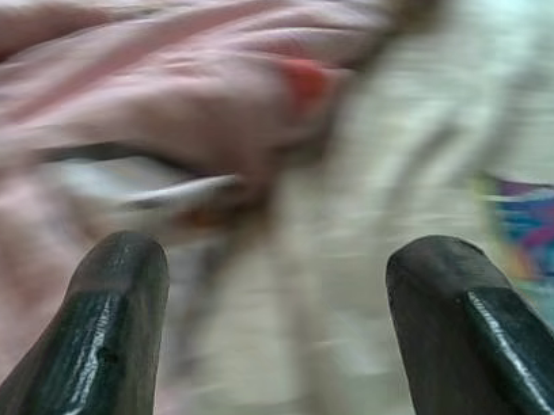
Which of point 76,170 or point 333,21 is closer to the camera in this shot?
point 76,170

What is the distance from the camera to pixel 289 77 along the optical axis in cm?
35.6

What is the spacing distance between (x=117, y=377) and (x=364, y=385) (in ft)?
0.791

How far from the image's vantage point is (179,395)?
0.239m

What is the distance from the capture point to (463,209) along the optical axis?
36.7 centimetres

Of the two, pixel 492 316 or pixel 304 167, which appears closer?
pixel 492 316

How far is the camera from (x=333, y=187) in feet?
1.228

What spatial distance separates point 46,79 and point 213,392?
0.226 meters

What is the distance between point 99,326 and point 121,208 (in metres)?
0.217

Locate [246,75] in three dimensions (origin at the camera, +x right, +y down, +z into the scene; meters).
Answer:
(-0.019, -0.081, 0.337)

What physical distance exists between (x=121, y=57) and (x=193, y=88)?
0.247 ft

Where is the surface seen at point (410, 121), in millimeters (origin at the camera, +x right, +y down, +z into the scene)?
(102, -66, 430)

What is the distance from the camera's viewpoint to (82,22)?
0.399 metres

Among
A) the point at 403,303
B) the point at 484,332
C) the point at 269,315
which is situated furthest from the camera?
the point at 269,315

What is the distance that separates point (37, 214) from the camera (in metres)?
0.260

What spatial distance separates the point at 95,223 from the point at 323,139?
0.196m

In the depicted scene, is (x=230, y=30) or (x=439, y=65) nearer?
(x=230, y=30)

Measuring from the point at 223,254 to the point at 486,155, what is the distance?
215mm

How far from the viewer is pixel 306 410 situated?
10.30 inches

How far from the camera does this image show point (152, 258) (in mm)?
94

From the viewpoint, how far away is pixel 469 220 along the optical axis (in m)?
0.360

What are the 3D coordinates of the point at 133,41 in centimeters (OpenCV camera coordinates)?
(-9.8, -11.4, 37.2)

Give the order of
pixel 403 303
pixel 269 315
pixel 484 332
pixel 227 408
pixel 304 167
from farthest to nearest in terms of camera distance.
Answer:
pixel 304 167, pixel 269 315, pixel 227 408, pixel 403 303, pixel 484 332
